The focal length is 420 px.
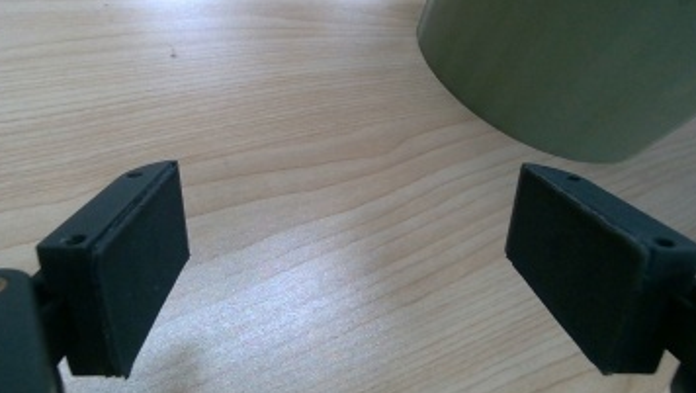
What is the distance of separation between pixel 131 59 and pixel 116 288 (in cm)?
15.8

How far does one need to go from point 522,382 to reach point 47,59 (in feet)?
0.76

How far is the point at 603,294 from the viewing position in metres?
0.08

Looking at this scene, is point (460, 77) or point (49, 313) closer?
point (49, 313)

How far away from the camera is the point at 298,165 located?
182 millimetres

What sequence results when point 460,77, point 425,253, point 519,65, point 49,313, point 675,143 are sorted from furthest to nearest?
point 675,143 → point 460,77 → point 519,65 → point 425,253 → point 49,313

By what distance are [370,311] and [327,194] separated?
2.04 inches

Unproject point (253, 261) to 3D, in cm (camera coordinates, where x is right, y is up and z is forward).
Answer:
(-3.4, -2.3, 15.0)

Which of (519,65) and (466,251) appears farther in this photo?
(519,65)

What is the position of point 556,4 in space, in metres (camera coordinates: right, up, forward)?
(0.087, 0.081, 0.183)

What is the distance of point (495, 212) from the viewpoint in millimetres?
198

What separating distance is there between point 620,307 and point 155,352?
11.9cm

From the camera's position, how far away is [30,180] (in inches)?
5.65

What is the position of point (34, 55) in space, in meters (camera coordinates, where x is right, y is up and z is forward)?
(-0.138, 0.062, 0.177)

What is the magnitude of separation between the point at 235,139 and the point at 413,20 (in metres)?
0.16

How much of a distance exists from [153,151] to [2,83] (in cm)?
7.0

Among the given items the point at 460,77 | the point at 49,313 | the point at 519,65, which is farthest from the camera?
the point at 460,77

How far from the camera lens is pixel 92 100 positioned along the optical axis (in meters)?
0.17

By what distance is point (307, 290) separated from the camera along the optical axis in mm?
150

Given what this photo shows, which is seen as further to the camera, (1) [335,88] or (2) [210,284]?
(1) [335,88]

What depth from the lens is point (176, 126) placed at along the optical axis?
0.18 meters

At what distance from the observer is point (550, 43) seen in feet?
0.63

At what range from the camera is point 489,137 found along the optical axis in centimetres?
22.8
